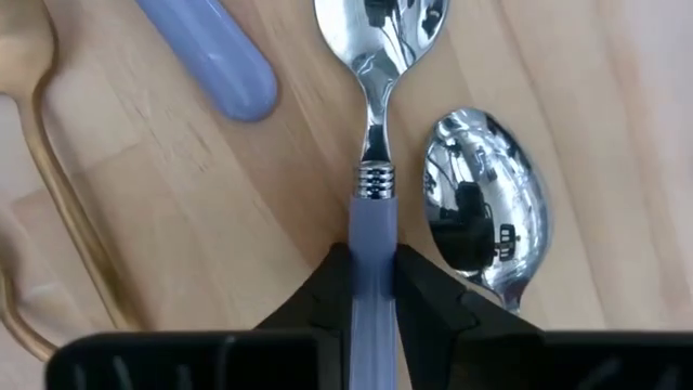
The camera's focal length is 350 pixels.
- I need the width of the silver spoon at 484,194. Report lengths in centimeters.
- 3.2 cm
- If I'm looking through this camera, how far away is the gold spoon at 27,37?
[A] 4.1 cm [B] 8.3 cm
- B
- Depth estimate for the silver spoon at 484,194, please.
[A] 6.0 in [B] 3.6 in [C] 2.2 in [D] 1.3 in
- B
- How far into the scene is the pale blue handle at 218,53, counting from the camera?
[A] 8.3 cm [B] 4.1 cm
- A
